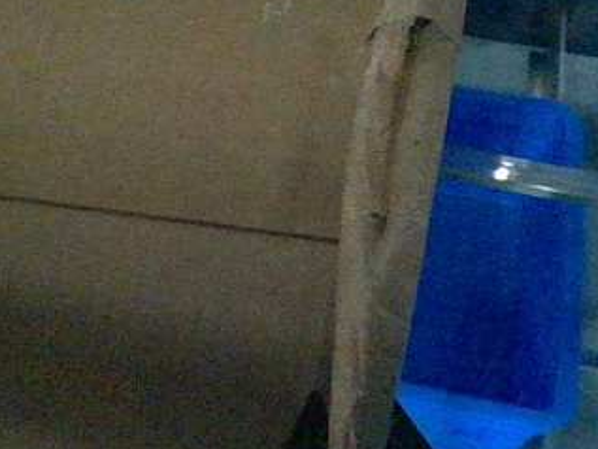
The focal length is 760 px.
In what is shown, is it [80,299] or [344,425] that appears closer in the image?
[344,425]

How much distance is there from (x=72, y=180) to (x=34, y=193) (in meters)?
0.01

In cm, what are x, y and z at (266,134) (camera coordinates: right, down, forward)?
(-1.2, -3.3, 28.4)

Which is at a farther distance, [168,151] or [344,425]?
[168,151]

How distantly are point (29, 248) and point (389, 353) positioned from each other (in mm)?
240

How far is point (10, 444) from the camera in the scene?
0.841ft

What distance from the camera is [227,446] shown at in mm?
249

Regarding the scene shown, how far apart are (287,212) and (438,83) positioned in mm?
206

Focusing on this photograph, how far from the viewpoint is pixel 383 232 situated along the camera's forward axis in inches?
2.58

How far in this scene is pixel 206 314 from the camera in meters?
0.27

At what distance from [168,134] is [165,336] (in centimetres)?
7.7

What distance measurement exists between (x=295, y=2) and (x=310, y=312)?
122 mm

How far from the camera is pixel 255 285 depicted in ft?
0.88

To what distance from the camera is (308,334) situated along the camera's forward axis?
0.26 metres

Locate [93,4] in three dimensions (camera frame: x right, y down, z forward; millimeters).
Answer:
(-84, -89, 308)

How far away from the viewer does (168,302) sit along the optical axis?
0.27 metres

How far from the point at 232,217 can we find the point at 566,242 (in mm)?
496

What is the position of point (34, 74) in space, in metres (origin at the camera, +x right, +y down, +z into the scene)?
(-0.106, -0.060, 0.302)

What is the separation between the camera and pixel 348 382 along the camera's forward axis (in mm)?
74

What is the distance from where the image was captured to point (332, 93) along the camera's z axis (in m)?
0.28
